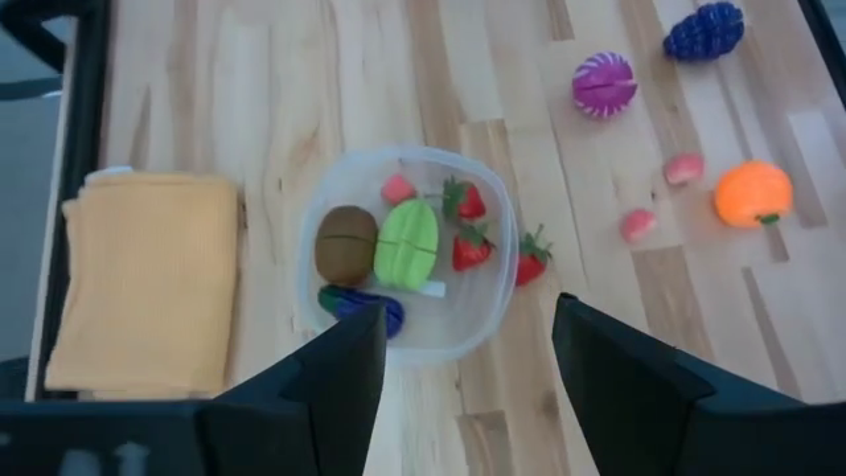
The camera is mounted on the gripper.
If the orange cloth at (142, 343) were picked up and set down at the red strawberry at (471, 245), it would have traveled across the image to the right.
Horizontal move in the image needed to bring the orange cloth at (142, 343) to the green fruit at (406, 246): right.
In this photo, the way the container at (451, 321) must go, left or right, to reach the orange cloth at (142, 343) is left.
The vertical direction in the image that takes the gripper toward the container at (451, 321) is down.
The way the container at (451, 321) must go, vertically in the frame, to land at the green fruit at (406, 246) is up.
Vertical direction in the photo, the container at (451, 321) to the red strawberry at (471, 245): up.
